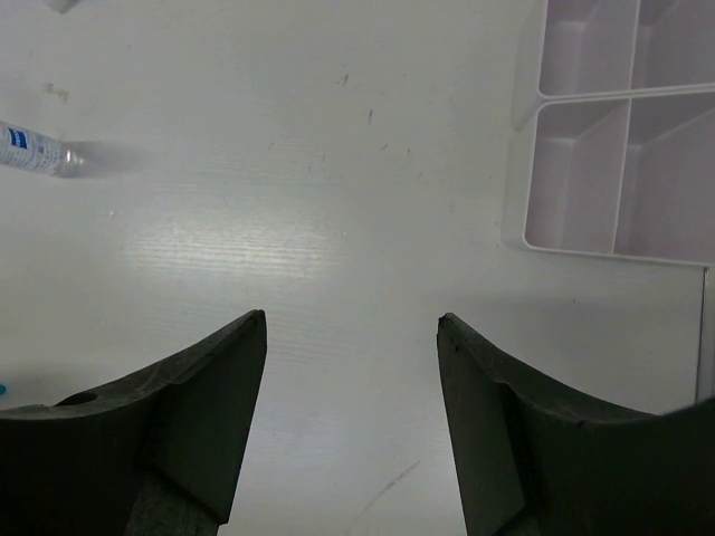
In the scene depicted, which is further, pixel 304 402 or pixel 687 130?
pixel 304 402

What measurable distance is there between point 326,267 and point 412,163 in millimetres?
110

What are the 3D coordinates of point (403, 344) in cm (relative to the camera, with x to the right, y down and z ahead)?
(3.0, 6.5, 35.8)

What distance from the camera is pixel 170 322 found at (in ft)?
1.243

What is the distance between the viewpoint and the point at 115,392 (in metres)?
0.080

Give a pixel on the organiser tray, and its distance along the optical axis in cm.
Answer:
(592, 94), 25.6 cm

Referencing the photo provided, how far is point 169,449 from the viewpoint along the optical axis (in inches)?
3.09

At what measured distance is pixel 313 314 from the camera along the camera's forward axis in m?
0.366

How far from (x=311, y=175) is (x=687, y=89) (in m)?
0.257

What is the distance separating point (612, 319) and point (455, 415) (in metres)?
0.279

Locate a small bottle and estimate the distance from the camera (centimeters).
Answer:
[35,151], 34.0 centimeters

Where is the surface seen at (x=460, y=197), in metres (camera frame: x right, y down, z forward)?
(0.075, -0.054, 0.352)

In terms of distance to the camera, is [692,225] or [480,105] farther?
[480,105]

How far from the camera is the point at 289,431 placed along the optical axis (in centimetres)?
36.9

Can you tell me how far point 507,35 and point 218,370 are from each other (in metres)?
0.353

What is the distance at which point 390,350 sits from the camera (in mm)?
359

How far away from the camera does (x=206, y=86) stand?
0.373m

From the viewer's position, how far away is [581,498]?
55 mm
